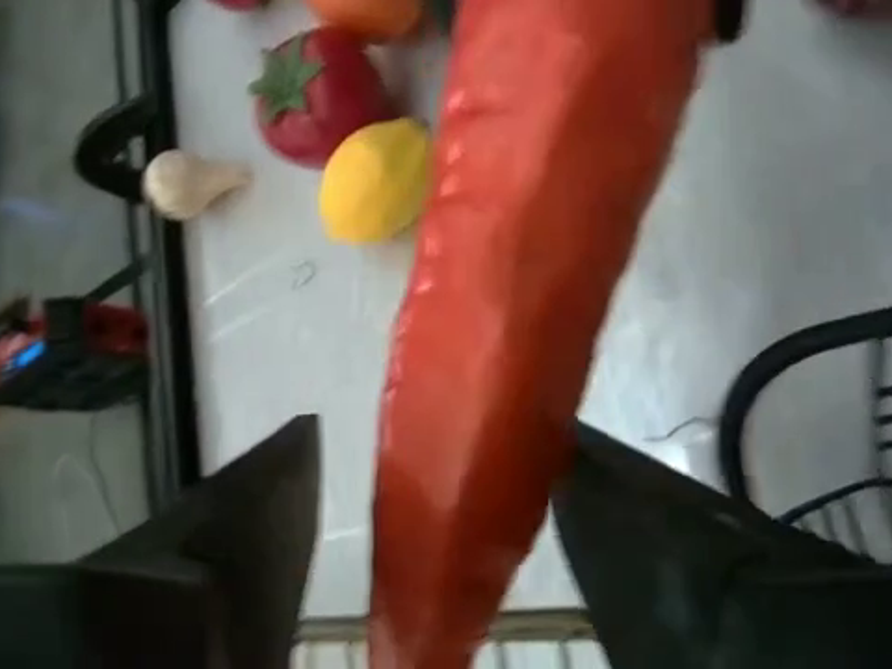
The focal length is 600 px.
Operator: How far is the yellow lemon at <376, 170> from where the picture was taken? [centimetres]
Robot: 28.4 cm
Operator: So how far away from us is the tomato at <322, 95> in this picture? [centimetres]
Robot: 29.6 cm
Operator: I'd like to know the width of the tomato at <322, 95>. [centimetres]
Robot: 6.6 cm
